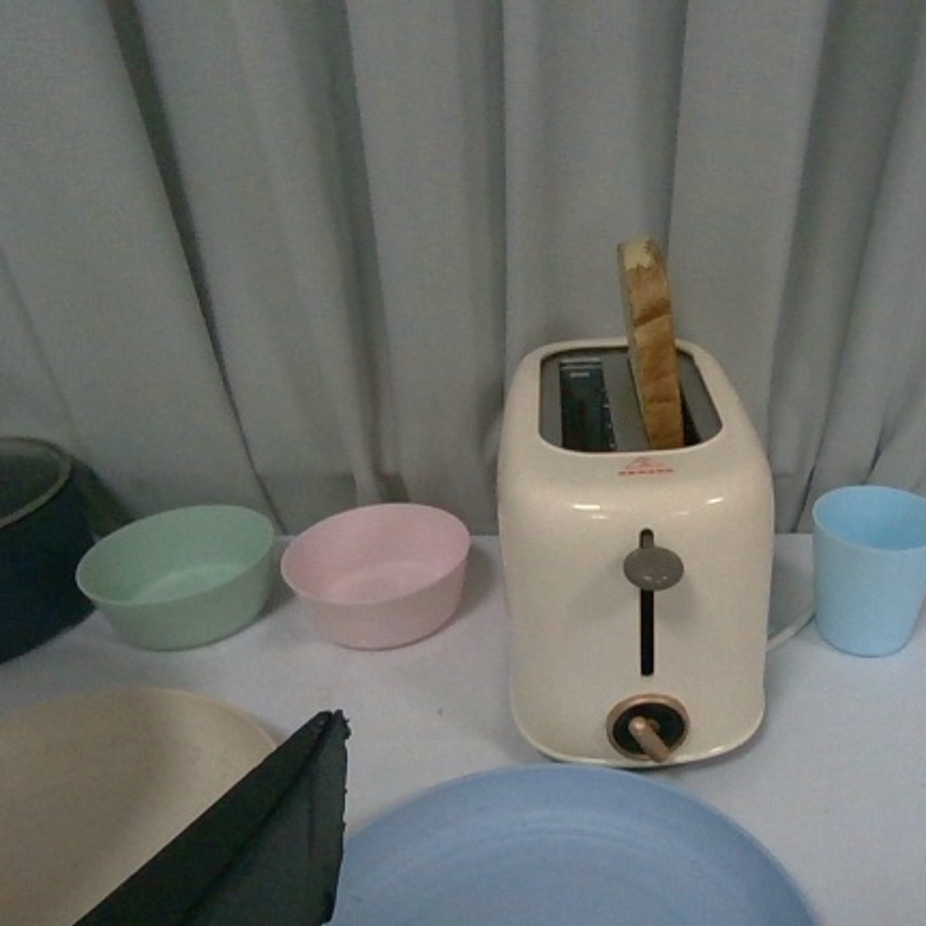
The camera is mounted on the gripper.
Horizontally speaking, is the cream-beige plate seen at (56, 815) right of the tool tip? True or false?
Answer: false
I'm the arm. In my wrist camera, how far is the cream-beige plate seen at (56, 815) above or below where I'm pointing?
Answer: down by 26.2cm
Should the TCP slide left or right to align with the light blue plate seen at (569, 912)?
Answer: left
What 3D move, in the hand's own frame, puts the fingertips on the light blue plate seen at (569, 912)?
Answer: left by 1.8cm, then down by 25.4cm, then forward by 15.4cm
